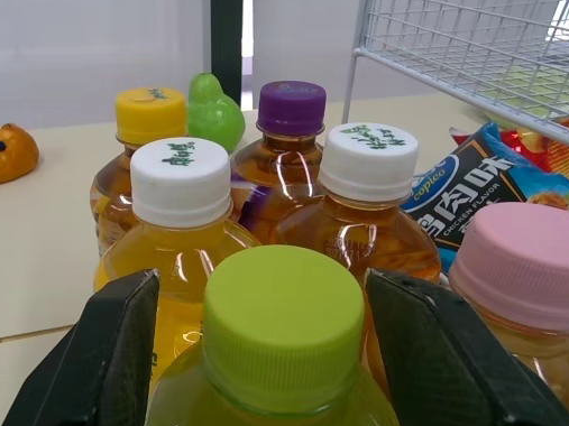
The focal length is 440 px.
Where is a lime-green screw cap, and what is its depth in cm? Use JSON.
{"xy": [283, 304], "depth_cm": 7.6}
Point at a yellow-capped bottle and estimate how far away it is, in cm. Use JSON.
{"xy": [150, 116], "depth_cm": 17.6}
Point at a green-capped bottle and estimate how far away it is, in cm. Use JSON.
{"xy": [267, 416], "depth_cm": 7.6}
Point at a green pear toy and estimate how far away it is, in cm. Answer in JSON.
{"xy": [216, 119], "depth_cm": 48.7}
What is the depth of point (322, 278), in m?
0.08
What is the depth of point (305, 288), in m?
0.08
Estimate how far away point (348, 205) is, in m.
0.14
